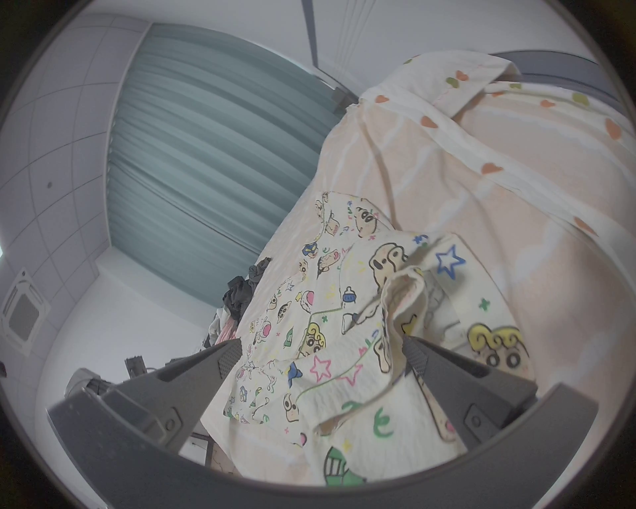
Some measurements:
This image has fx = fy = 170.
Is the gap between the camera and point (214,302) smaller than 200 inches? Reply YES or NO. YES
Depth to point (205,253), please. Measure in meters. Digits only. 1.904
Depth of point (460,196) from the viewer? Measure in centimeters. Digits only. 12.3
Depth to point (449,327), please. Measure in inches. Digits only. 3.5
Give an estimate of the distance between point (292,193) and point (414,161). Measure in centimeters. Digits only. 148.0
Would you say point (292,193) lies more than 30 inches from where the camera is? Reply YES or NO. YES
